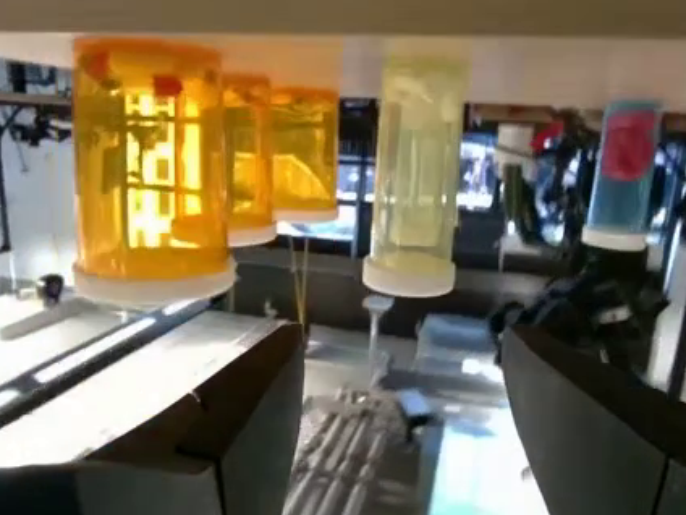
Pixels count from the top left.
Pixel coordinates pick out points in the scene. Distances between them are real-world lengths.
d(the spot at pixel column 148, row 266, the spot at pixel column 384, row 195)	66 millimeters
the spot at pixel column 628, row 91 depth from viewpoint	183 millimeters
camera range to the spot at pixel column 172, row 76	135 millimeters
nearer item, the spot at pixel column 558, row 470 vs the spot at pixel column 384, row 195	The spot at pixel column 558, row 470
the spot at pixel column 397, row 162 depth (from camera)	145 millimeters
